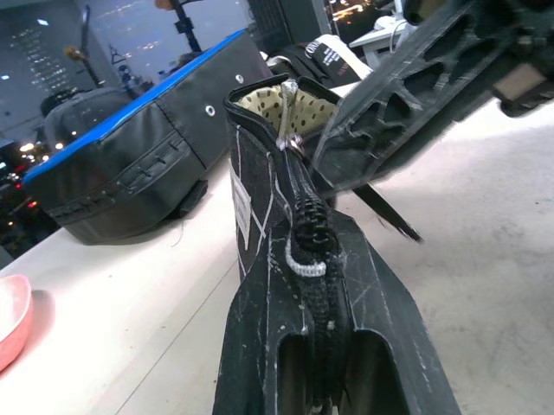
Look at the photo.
camera-to-surface at (315,172) distance	9.6 cm
the pouch at (260,208) depth value	12.1 cm
estimated depth of the surface at (333,292)	6.2 cm
sensor-to-surface at (156,301) distance	28.7 cm
distance from the pouch at (260,208) to the surface at (454,218)	15.6 cm
measured distance the surface at (144,231) to the surface at (315,172)	38.1 cm
